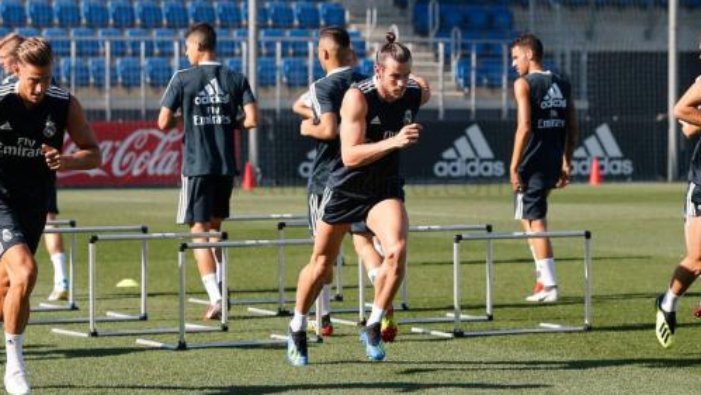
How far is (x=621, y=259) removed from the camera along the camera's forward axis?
1838 cm

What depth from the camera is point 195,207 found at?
13526 millimetres

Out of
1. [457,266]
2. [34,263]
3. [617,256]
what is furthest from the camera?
[617,256]

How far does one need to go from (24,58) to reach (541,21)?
34187 mm

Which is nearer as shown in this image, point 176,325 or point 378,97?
point 378,97

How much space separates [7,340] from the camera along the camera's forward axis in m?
9.24

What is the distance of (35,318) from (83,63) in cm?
2317

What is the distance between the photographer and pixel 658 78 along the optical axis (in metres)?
40.0

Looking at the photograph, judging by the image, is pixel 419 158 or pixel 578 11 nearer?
pixel 419 158

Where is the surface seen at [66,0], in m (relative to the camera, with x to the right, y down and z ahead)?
(-6.07, -4.20, 38.26)

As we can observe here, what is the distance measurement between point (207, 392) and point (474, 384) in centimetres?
145

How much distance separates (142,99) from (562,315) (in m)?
22.4

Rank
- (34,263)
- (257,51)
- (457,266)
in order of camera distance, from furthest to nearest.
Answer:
1. (257,51)
2. (457,266)
3. (34,263)

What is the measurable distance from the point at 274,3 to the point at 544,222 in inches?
1032

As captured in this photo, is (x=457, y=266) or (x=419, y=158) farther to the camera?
(x=419, y=158)

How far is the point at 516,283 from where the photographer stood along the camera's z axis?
15.9 metres

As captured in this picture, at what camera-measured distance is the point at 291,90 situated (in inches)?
1467

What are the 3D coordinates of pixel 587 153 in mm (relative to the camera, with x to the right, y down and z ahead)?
(5008, -919, 37706)

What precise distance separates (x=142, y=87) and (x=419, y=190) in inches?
228

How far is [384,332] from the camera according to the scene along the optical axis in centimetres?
1077

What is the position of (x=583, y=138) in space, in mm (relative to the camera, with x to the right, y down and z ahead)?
(4911, -1242, 37642)

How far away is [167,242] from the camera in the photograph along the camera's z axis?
69.9 feet

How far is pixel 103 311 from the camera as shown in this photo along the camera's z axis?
13.7m
